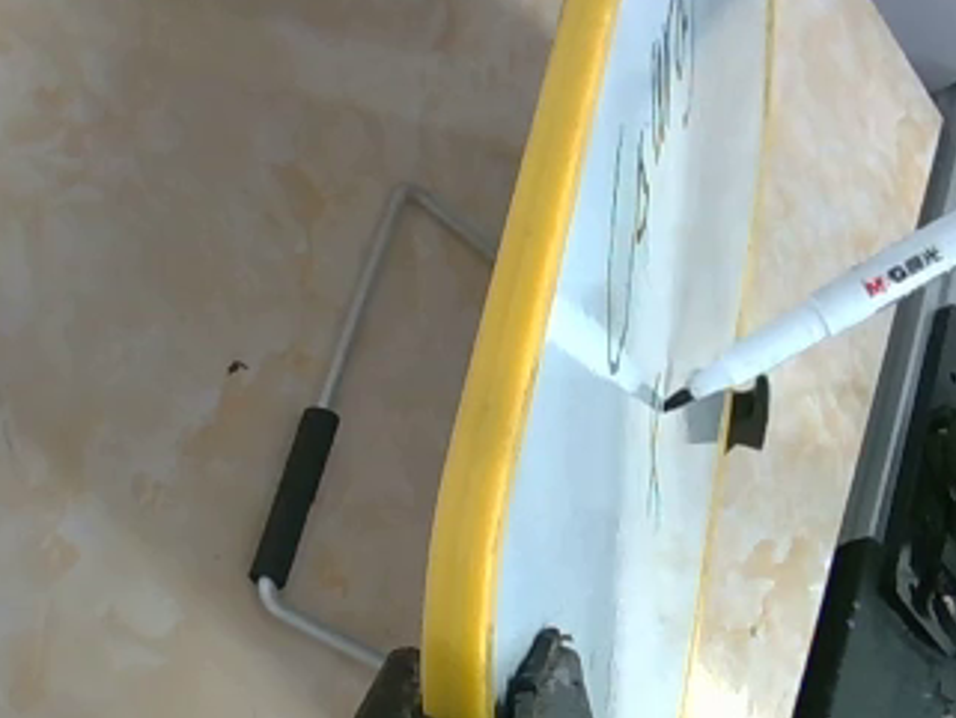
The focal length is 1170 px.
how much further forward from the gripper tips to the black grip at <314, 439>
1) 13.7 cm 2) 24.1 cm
1) 13.7 cm
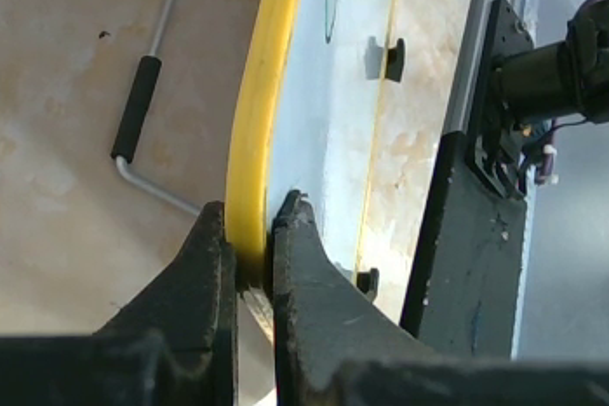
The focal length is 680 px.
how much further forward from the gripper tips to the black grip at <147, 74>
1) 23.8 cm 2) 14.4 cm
2) 14.4 cm
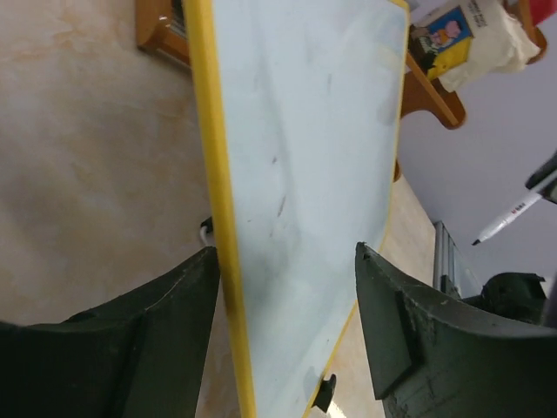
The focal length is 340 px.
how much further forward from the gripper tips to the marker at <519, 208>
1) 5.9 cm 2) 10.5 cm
2) 10.5 cm
